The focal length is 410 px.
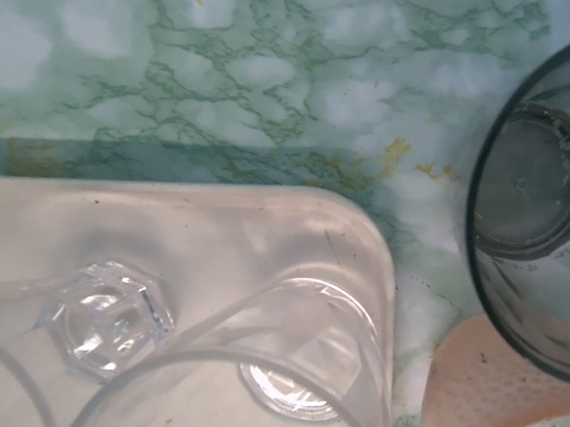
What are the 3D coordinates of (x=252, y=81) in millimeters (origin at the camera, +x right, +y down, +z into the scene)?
(-10, -46, 161)

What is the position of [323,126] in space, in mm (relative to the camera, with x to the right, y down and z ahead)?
(16, -31, 158)

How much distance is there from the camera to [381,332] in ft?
0.53

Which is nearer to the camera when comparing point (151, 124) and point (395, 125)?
point (395, 125)

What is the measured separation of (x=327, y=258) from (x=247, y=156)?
49mm

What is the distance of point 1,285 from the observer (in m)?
0.19

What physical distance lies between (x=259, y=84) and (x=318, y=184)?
1.61 inches

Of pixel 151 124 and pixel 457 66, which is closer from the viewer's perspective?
pixel 457 66

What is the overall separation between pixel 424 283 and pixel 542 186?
0.191ft

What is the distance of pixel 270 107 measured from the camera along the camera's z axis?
16.1 centimetres

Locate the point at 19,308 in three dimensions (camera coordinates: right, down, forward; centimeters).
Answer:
(-10.1, 3.6, 18.8)

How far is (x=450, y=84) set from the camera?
14.5 cm

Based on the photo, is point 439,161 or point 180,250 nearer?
point 439,161

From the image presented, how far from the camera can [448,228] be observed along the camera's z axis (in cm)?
15.3

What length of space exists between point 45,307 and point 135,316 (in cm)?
3.5

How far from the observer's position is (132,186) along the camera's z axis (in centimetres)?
16.8

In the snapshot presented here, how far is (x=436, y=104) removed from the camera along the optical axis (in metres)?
0.15

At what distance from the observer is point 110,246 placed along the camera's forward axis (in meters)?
0.18

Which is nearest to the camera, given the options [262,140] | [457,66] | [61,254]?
[457,66]

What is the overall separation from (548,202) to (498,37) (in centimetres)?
6.1

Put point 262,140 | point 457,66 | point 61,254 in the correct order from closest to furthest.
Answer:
point 457,66 → point 262,140 → point 61,254

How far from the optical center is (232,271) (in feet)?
0.56

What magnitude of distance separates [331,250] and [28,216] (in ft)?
0.39
